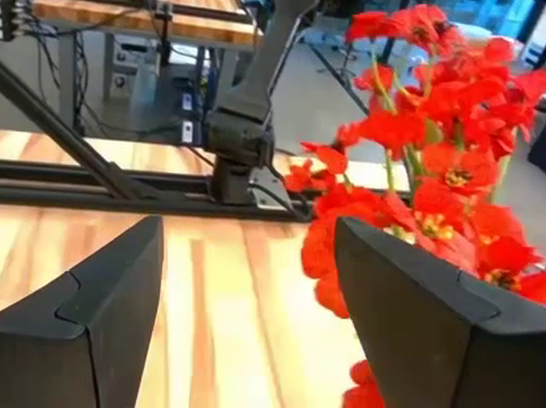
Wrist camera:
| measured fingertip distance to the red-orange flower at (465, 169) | 10.9 cm |
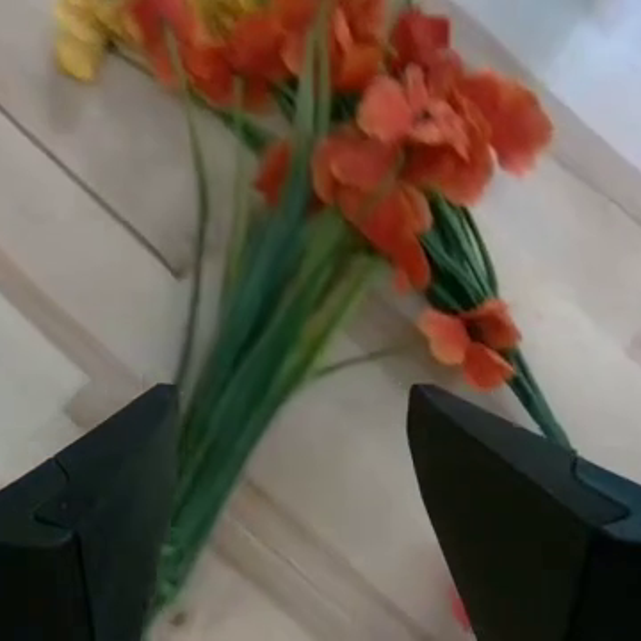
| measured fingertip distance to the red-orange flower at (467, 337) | 8.5 cm |
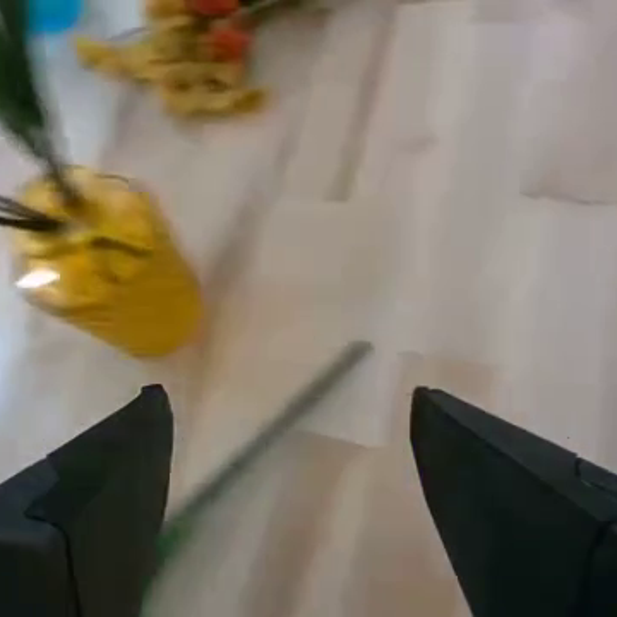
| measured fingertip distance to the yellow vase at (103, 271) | 15.2 cm |
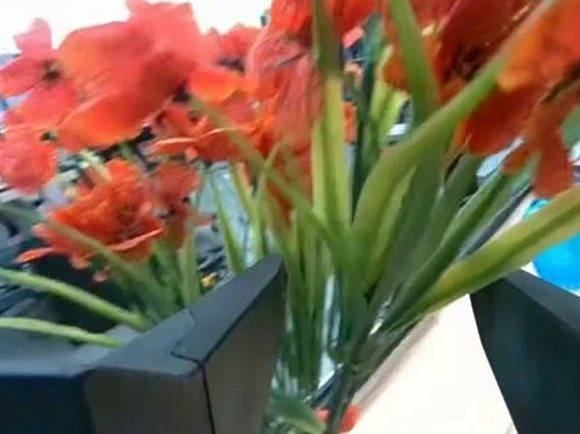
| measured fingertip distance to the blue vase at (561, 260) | 43.9 cm |
